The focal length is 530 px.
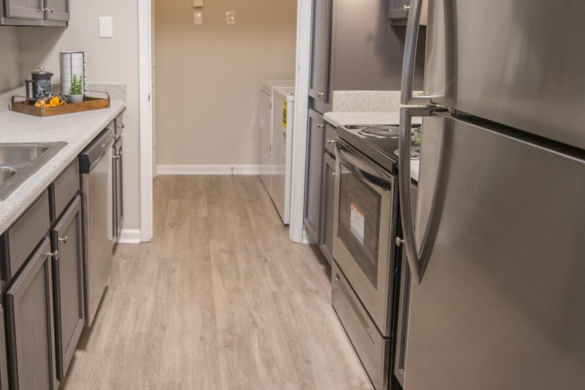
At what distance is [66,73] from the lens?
2.65m

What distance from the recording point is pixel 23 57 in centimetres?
287

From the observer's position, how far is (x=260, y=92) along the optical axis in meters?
4.69

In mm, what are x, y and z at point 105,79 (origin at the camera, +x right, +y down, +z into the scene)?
(-1124, -692, 2989)

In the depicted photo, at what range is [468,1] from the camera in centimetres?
107

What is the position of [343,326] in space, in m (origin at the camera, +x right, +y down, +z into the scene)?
(0.20, 0.57, 2.58)

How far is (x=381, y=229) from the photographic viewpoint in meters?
2.03

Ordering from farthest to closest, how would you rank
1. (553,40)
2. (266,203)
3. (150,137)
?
(266,203), (150,137), (553,40)

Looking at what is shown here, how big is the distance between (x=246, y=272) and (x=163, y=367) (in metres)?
0.95

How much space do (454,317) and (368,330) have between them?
103 cm

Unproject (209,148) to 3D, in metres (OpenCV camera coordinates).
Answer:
(-0.78, -0.43, 4.87)

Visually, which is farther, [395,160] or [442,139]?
[395,160]

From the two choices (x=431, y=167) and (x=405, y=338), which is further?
(x=405, y=338)

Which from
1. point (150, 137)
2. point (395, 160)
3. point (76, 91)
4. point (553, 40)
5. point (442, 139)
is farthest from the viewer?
point (150, 137)

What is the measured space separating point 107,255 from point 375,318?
1.28 m

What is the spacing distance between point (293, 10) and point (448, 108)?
3.78 metres

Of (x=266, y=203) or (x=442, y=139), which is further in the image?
(x=266, y=203)

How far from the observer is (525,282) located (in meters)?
0.99

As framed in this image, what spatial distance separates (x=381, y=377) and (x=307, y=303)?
27.8 inches

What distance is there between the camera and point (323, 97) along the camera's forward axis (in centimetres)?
297

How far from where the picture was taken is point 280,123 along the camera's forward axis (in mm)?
3748

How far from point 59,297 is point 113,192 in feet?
3.50

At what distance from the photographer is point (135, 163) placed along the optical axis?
3167 mm
